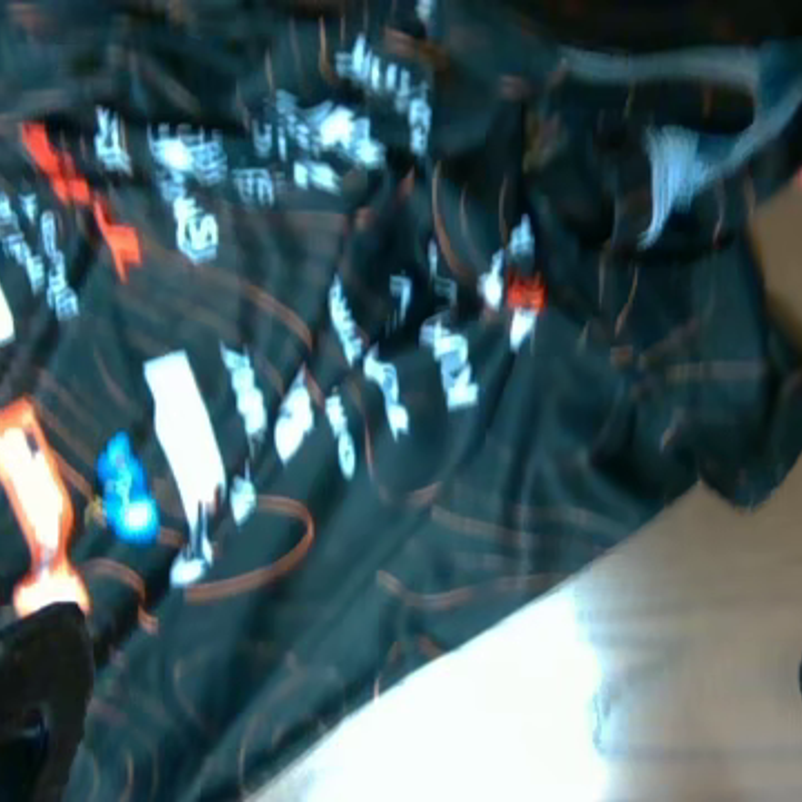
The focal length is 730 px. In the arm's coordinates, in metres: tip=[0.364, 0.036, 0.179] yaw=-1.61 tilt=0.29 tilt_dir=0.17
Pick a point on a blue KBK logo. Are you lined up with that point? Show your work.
Blue KBK logo: at (130, 509)
Spot straight below the gripper: (474, 418)
Gap right in the image ~ -0.140 m
Gap up in the image ~ -0.042 m
Image right, in the arm's axes = (cos(yaw), sin(yaw)) = (cos(-1.61), sin(-1.61)) = (-0.039, -0.999)
Image up, in the arm's axes = (-sin(yaw), cos(yaw)) = (0.999, -0.039)
Move = gap right * image right + gap up * image up = -0.140 * (-0.039, -0.999) + (-0.042) * (0.999, -0.039) = (-0.036, 0.141) m
Target = tip + move = (0.364, 0.036) + (-0.036, 0.141) = (0.328, 0.177) m
Distance to move = sqrt((-0.036)**2 + 0.141**2) = 0.146 m
Lined up (within 0.02 m)? 0.146 >= 0.02, so no
